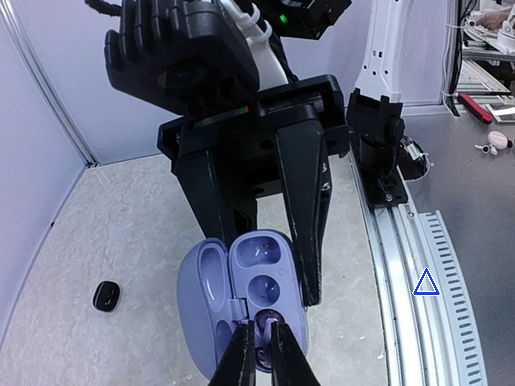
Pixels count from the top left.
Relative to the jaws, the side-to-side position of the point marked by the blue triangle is 22.7 cm to the right.
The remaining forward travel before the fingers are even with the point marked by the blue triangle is 17.6 cm.
